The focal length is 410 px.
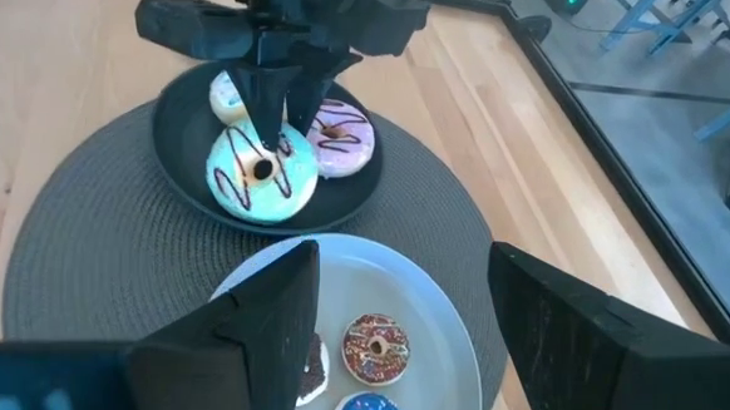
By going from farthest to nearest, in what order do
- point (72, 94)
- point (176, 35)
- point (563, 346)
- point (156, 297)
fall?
point (72, 94) → point (156, 297) → point (176, 35) → point (563, 346)

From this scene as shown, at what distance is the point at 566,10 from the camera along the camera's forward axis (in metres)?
3.40

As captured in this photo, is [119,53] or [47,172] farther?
[119,53]

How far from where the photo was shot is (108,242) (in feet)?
0.92

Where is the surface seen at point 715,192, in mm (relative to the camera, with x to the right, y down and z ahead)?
(2051, -73, 2337)

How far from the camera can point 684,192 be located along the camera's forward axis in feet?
7.33

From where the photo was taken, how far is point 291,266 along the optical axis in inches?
3.43

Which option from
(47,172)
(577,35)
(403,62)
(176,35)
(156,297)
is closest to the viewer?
(176,35)

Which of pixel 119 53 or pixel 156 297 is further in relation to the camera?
pixel 119 53

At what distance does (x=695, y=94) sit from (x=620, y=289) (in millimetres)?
3829

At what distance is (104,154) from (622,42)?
403.4 cm

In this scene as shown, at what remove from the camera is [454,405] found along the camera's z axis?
0.28 meters

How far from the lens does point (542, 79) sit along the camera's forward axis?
0.63 meters

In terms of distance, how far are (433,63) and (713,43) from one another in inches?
188.58

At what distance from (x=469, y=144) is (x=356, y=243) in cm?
22.4

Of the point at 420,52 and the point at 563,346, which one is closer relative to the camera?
the point at 563,346

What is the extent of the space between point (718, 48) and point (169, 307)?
5.26m

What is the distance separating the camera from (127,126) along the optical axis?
33.9 cm

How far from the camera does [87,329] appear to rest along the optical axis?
247mm

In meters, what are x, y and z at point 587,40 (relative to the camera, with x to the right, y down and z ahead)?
(1.761, -1.299, 3.163)

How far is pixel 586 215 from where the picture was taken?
47.0 cm

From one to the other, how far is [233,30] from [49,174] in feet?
0.64

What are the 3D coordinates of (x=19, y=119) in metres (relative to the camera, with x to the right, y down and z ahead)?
(-0.264, -0.065, 0.312)
